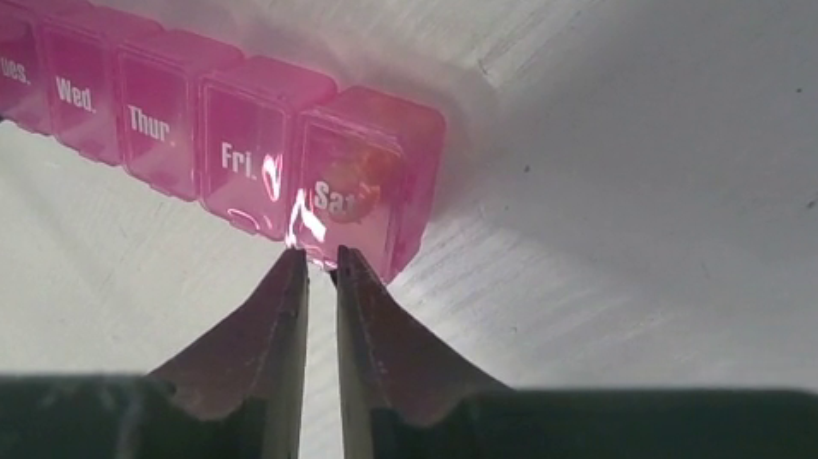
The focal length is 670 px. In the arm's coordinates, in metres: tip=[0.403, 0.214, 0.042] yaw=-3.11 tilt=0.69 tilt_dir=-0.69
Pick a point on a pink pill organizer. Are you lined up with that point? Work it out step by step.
Pink pill organizer: at (312, 166)
Spot straight below the gripper: (380, 211)
Gap right in the image: about -0.004 m
Gap up in the image: about 0.020 m
Image right, in the arm's axes = (cos(yaw), sin(yaw)) = (cos(-3.11), sin(-3.11)) = (-1.000, -0.032)
Image up, in the arm's axes = (-sin(yaw), cos(yaw)) = (0.032, -1.000)
Move = gap right * image right + gap up * image up = -0.004 * (-1.000, -0.032) + 0.020 * (0.032, -1.000) = (0.005, -0.020) m
New position = tip + move = (0.403, 0.214) + (0.005, -0.020) = (0.408, 0.194) m
Distance to move = sqrt(0.005^2 + (-0.020)^2) = 0.021 m
Lined up (within 0.02 m)? 0.021 >= 0.02, so no
